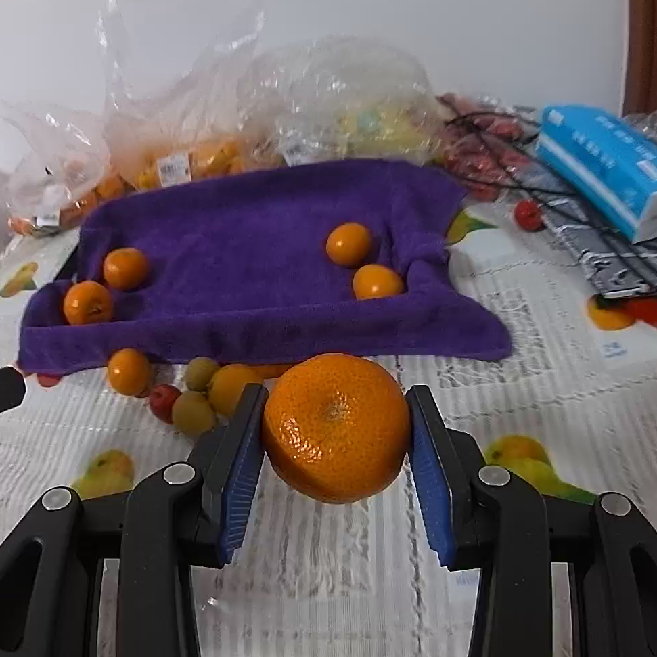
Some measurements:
In the camera's view, should the gripper head right or left to get from the orange located at (334, 423) to the blue tissue pack?
(1) right
(2) left
(1)
Shove the orange located at (334, 423) toward the blue tissue pack: does it go right or left in this picture?
(1) right
(2) left
(1)
Switching sharp focus from the orange located at (334, 423) to the blue tissue pack, should the focus distance move nearer or farther?
(1) nearer
(2) farther
(2)
